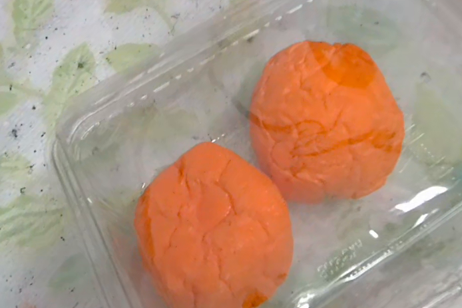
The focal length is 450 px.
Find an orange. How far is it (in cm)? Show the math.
Position in the image: (212, 215)
Endpoints: (146, 266), (282, 198)
Apparent span = sqrt((282 - 146)^2 + (266 - 198)^2) = 152 px
Physical span: about 5.9 cm
Depth = focal length * physical span / apparent span = 450 * 5.9 / 152 = 17.5 cm
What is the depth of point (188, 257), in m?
0.168
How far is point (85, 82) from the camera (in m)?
0.257
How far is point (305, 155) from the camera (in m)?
0.181
